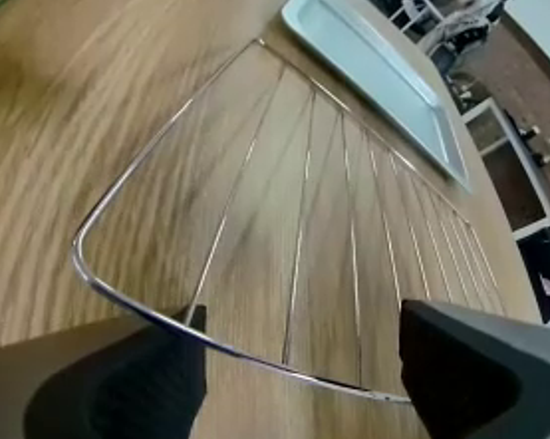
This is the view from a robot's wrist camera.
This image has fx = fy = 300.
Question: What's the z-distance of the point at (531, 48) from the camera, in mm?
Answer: 2139

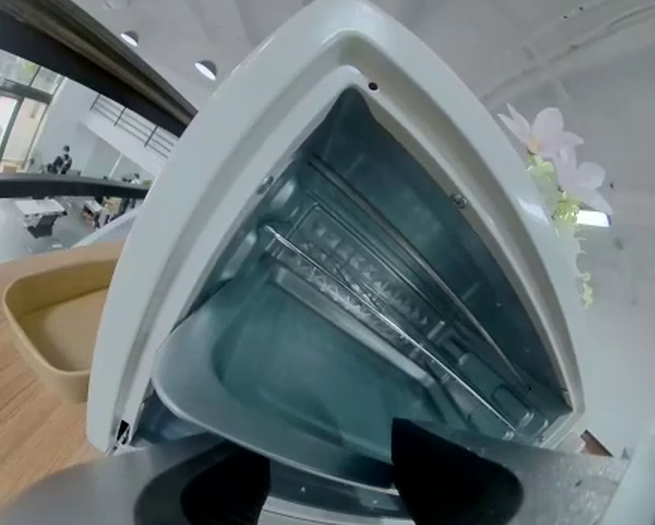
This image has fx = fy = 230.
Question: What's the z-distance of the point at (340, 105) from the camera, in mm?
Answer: 78

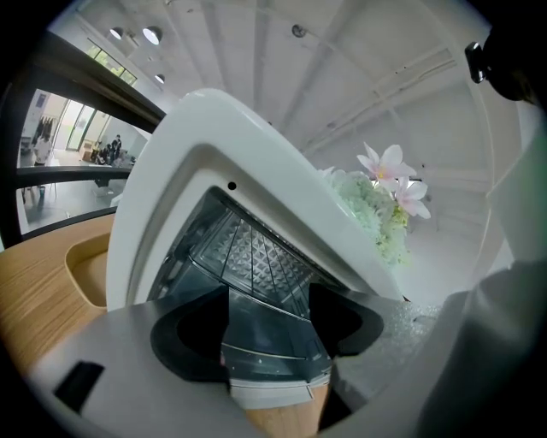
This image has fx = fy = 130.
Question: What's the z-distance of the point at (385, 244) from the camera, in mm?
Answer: 121

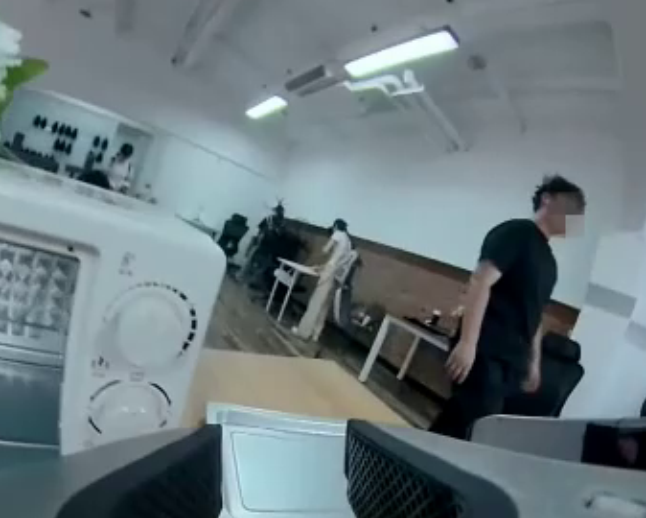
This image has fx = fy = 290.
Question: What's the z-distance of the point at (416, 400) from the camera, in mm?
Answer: 2678

